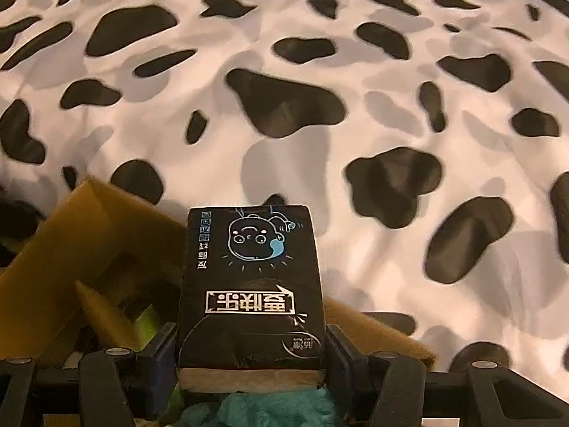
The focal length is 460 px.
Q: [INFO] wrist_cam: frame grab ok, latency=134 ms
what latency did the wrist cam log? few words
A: 134 ms
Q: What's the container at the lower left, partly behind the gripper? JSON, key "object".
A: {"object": "open cardboard box"}
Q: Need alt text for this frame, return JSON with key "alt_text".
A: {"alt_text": "A gripper holding a black packet with a cartoon face above an open cardboard box, on a white cloth with black spots."}
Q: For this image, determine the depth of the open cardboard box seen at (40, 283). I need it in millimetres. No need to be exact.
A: 295
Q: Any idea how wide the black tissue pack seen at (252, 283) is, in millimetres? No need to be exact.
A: 43
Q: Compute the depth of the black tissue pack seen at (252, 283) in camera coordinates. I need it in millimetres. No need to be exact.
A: 139
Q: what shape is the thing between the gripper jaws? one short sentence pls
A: It's a rectangular block with slightly rounded edges.
